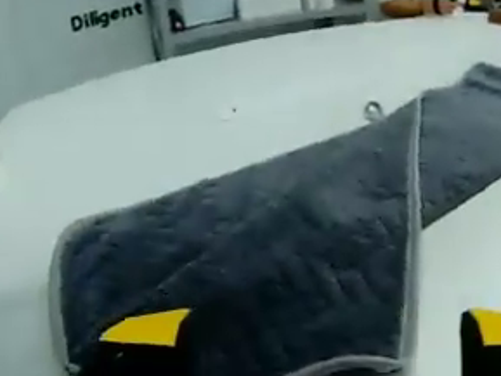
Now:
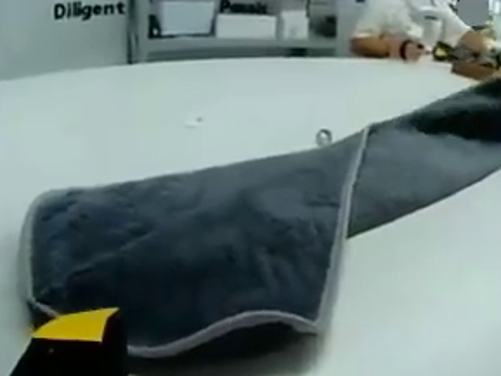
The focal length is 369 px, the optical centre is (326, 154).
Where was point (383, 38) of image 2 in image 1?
out of view
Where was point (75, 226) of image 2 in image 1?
[108, 258]
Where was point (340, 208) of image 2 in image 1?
[408, 198]
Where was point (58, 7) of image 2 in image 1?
[74, 20]
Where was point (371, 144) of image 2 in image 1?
[427, 115]
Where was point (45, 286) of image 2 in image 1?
[79, 342]
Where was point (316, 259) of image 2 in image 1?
[389, 265]
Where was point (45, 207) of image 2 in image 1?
[74, 241]
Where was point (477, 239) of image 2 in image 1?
out of view
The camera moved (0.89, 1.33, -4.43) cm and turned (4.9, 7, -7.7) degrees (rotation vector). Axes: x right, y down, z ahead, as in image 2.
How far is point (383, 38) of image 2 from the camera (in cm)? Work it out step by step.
Match in image 1: out of view, so can't triangulate
Depth by eye ≈ 162.2 cm
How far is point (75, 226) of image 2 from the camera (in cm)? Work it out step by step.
Match in image 1: (108, 258)
Lens distortion: too large to triangulate
Depth by eye ≈ 23.8 cm
